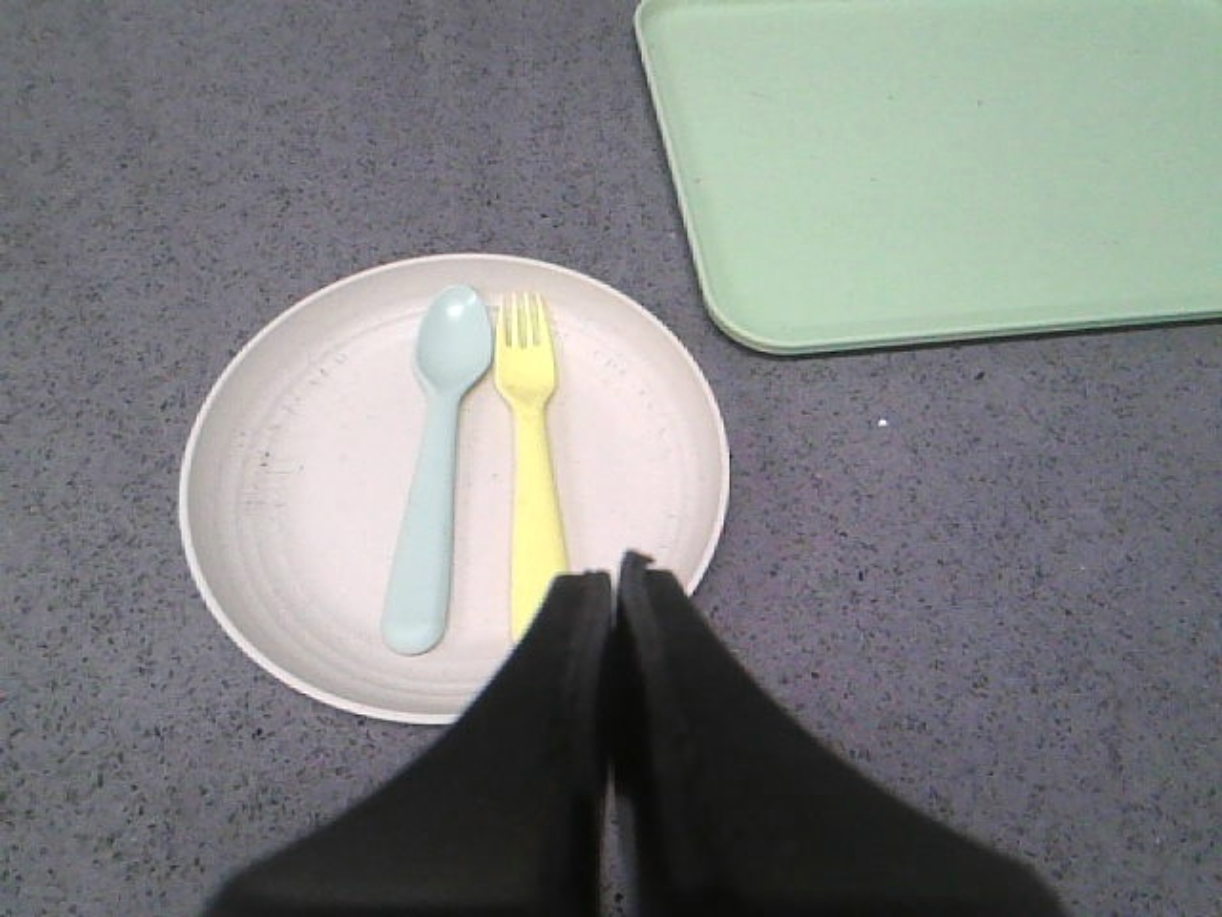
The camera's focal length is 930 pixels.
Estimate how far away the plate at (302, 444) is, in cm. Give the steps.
True size ≈ 19.8 cm
Edges: (206, 603), (680, 344)
Apparent size = sqrt((680 - 206)^2 + (603 - 344)^2) = 540 px
Depth = focal length * true size / apparent size = 930 * 19.8 / 540 = 34.1 cm
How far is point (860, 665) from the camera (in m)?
0.337
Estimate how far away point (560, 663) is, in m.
0.093
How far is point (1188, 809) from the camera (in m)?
0.314
